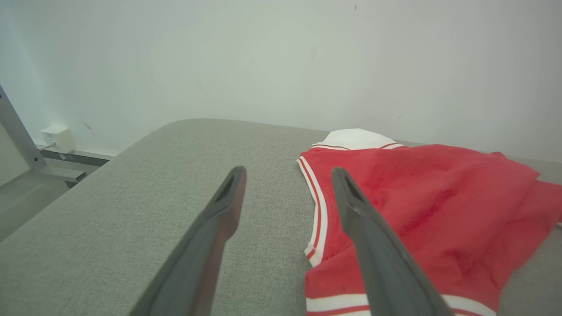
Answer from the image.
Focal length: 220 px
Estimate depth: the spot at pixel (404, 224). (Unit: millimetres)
228
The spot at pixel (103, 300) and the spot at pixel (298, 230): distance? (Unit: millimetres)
179
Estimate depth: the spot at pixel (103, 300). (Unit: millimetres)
163
